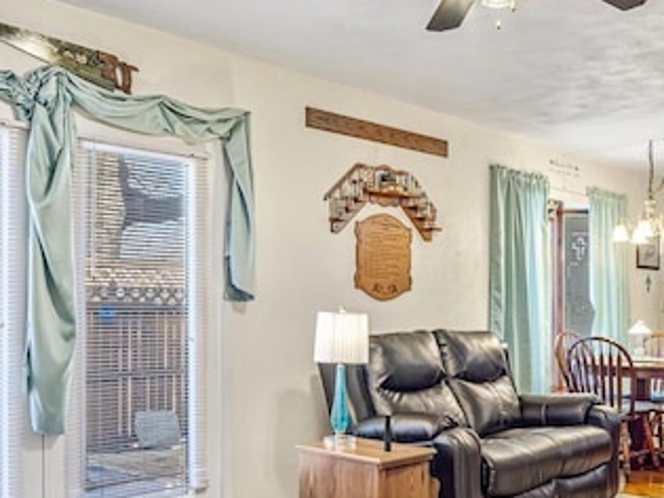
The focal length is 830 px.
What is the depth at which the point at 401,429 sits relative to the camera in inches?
154

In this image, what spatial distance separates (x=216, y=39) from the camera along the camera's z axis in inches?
168

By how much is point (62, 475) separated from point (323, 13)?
7.66 feet

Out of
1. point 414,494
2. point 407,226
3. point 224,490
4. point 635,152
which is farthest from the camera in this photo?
point 635,152

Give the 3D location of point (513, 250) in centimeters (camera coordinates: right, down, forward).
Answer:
(133, 1, 602)

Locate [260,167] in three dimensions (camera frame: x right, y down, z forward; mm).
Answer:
(-374, -426, 4564)

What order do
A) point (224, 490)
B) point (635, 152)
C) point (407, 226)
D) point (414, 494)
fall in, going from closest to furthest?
1. point (414, 494)
2. point (224, 490)
3. point (407, 226)
4. point (635, 152)

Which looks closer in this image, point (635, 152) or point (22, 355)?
point (22, 355)

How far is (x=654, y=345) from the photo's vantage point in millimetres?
7342

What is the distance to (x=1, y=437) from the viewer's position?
354 centimetres

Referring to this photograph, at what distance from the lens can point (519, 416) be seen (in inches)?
186

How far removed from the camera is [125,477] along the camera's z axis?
392 cm

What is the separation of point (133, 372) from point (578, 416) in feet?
8.01

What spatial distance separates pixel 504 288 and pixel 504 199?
643 mm

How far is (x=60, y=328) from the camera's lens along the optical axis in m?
3.65

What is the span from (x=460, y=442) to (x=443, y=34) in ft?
6.33

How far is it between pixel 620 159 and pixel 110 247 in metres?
4.69

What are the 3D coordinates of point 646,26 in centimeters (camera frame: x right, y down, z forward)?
(146, -103, 383)

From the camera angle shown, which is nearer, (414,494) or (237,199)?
(414,494)

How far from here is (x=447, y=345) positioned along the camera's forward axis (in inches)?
190

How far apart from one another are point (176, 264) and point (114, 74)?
92 cm

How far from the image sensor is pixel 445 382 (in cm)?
464

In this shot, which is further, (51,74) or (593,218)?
(593,218)
